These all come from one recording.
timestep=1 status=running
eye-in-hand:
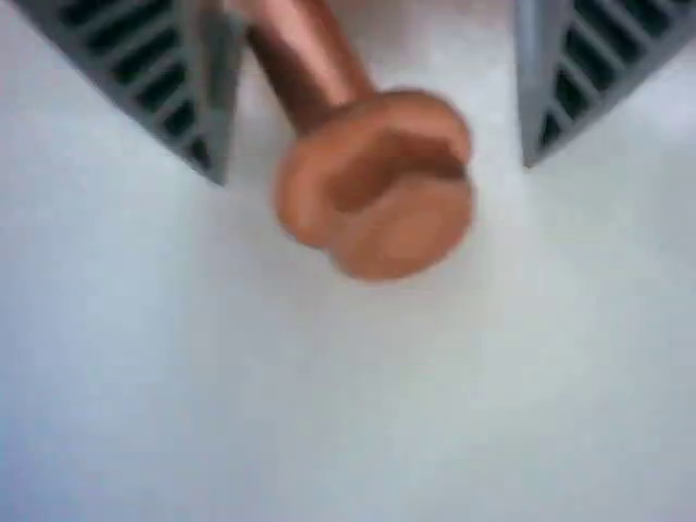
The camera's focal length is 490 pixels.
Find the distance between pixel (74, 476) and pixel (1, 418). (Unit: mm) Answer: 31 millimeters
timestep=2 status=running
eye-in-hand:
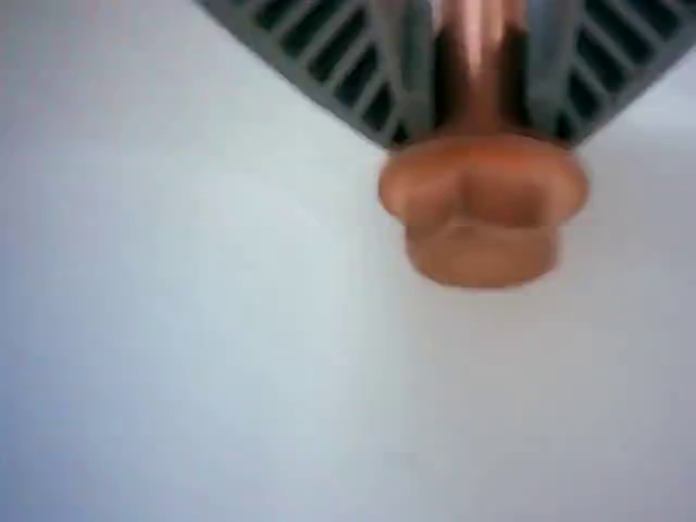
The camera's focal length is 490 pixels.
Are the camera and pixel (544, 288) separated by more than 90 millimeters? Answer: yes
